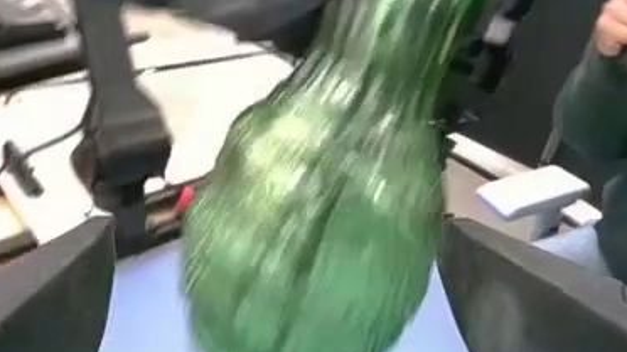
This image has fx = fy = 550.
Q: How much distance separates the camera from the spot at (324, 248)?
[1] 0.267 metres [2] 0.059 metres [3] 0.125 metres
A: 3
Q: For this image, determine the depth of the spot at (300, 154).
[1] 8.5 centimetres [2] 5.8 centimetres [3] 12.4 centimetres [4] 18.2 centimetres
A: 3
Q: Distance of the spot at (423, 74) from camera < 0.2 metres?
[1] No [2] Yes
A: 2
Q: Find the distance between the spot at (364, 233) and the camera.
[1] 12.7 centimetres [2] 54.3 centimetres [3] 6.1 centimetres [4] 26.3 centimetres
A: 1
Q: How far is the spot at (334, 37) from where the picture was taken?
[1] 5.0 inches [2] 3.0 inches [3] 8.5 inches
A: 1
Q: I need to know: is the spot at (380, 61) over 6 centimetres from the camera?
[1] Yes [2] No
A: 1
